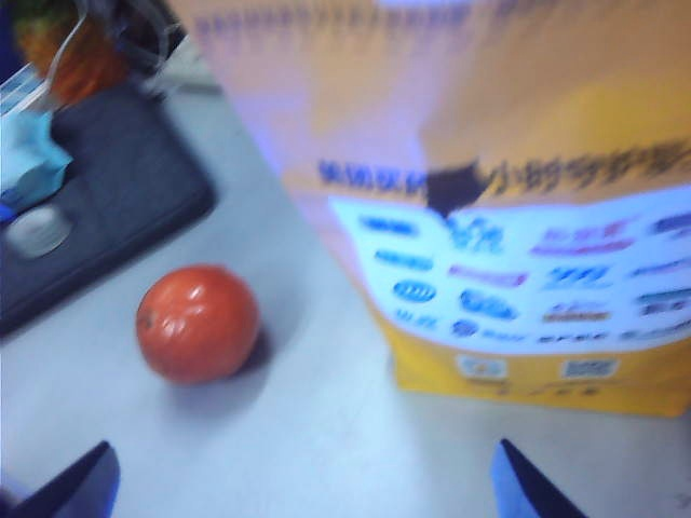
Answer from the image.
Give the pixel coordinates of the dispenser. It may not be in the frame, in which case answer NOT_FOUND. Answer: NOT_FOUND
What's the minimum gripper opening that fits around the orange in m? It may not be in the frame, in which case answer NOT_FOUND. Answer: 0.075
